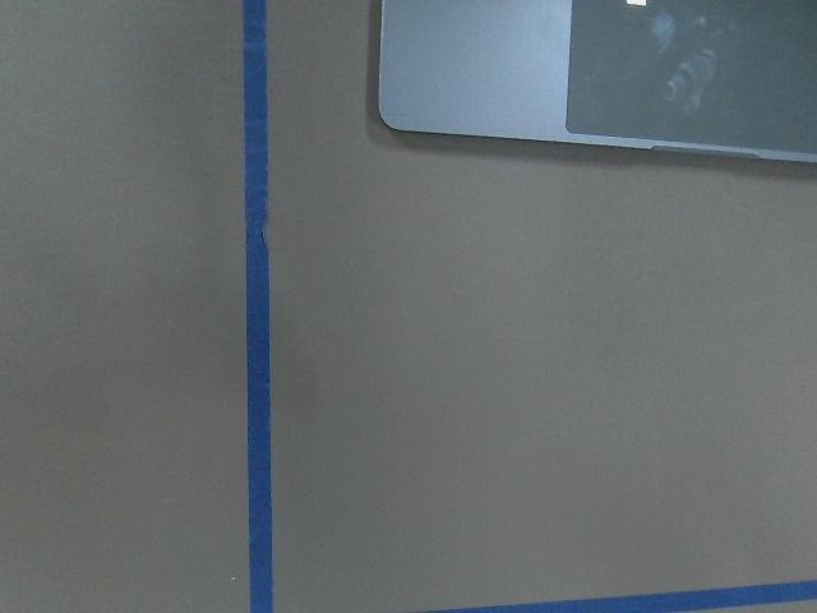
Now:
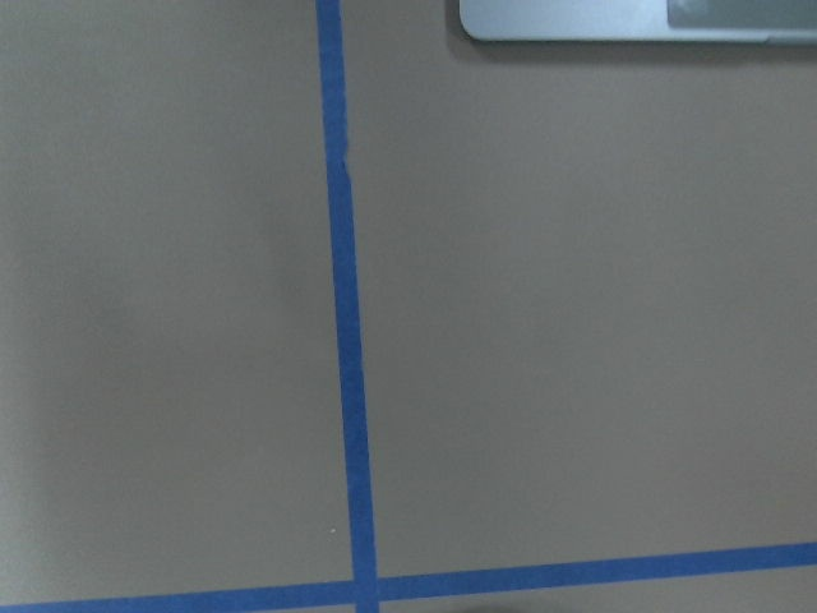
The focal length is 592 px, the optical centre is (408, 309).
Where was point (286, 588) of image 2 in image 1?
out of view
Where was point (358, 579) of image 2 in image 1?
out of view
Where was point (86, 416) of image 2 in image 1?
[41, 550]
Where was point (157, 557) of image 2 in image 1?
out of view
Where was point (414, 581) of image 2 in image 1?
out of view
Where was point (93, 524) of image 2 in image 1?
out of view
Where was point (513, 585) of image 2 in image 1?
out of view
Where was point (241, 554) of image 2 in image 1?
out of view
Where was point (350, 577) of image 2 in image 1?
out of view
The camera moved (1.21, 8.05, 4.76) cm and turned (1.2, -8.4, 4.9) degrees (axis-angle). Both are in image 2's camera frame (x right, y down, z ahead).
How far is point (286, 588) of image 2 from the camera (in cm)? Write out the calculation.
In image 1: out of view, so can't triangulate
Estimated depth ~ 22.4 cm
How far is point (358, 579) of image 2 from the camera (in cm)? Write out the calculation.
In image 1: out of view, so can't triangulate
Estimated depth ~ 22.4 cm
